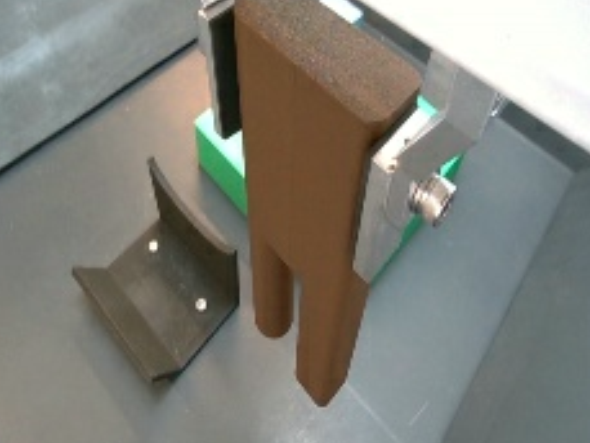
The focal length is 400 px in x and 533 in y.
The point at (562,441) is 7.5cm above the table.
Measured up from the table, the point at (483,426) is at 3.1cm.
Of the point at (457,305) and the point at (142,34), the point at (457,305) is lower.
